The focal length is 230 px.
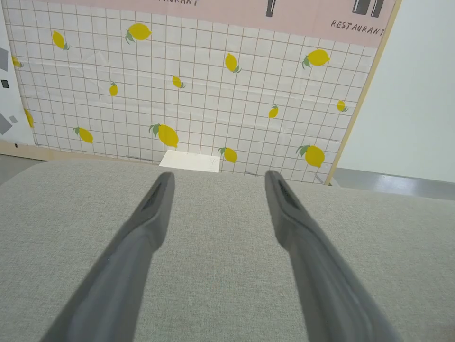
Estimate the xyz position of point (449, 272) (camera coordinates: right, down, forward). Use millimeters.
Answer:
(275, 126, 297)

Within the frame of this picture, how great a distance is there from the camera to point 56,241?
253 millimetres

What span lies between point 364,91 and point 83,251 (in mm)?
926

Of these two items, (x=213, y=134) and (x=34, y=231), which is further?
(x=213, y=134)

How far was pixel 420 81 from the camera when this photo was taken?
968mm

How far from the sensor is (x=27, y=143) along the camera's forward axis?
916mm

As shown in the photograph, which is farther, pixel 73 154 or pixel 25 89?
pixel 73 154

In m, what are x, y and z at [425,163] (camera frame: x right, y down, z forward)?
(0.962, -0.036, 1.170)

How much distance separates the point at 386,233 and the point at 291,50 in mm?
629

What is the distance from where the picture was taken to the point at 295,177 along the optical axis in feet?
3.275

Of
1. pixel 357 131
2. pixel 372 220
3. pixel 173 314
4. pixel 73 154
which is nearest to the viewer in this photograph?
pixel 173 314

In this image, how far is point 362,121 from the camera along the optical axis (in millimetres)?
1054

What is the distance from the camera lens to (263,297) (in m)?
0.233

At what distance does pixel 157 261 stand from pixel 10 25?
0.977 meters

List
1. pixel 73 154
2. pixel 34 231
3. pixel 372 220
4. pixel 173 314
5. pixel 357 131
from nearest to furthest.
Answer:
pixel 173 314, pixel 34 231, pixel 372 220, pixel 73 154, pixel 357 131

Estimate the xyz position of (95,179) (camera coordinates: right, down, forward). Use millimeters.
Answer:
(-217, 14, 365)

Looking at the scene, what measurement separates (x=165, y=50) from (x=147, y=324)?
0.775 metres

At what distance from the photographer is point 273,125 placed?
2.891 feet

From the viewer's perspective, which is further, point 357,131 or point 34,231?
point 357,131

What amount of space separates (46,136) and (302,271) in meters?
1.145

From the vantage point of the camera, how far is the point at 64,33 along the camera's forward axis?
703mm

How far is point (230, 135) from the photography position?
0.902 m

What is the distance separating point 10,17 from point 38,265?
0.914m
